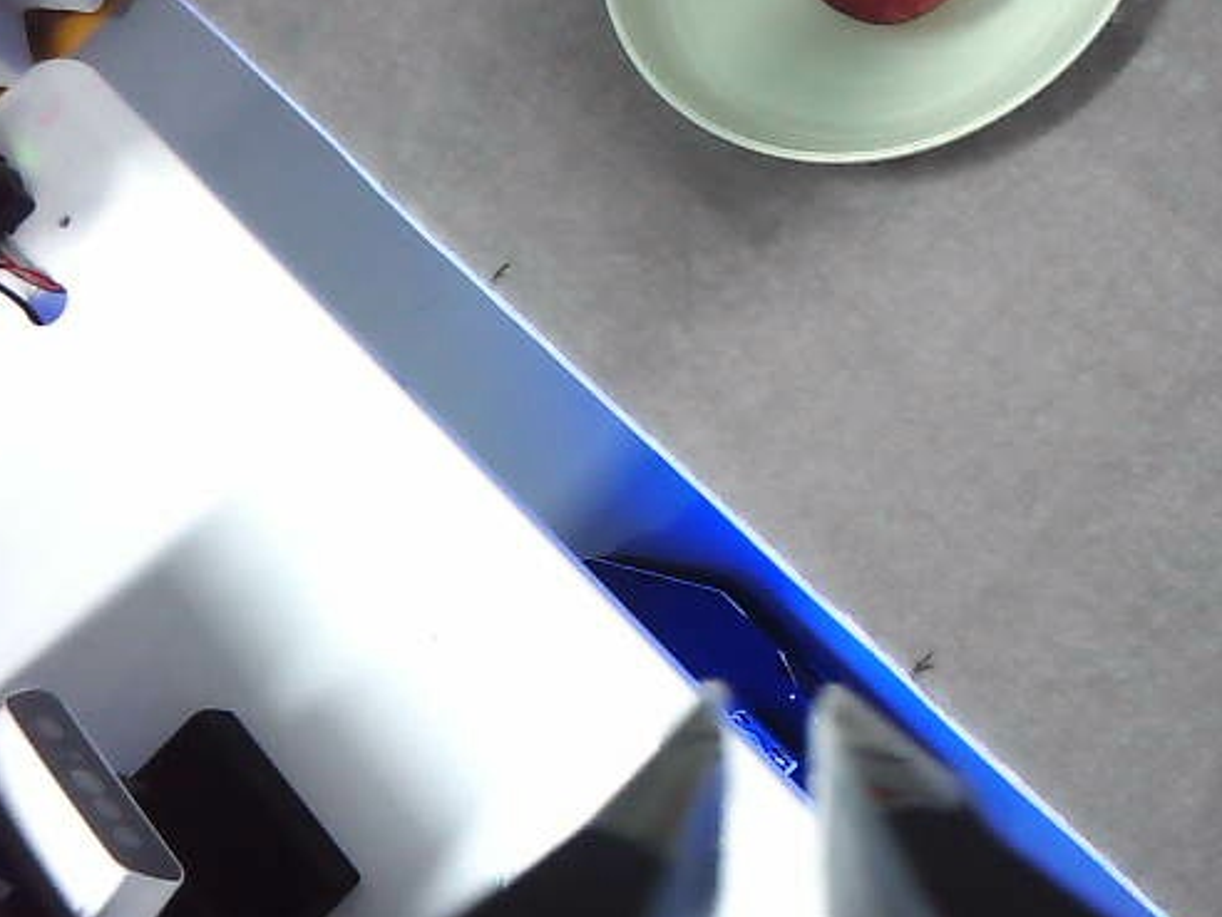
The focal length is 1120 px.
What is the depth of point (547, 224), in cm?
43.4
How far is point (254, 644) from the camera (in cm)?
41.7
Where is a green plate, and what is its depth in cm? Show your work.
Position in the image: (714, 11)
Edge pixels: (622, 37), (1091, 37)
Size in the image = 1091 - 622 = 469 px
Actual size ≈ 17.2 cm
Distance = focal length · actual size / size in the image = 1120 · 17.2 / 469 = 41.1 cm
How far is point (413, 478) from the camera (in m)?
0.420
